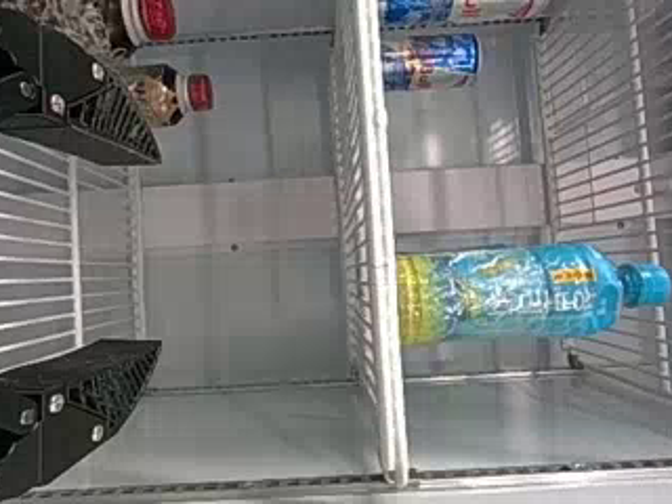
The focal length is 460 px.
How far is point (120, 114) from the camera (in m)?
0.154
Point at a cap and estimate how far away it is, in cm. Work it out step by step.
Pixel: (645, 278)
Opposite edges: (625, 286), (671, 282)
Size in the image = √((671 − 625)² + (286 − 282)²) = 46 px
Physical size ≈ 3.3 cm
Depth = focal length × physical size / size in the image = 460 × 3.3 / 46 = 33.0 cm
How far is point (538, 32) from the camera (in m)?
0.610
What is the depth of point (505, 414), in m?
0.434
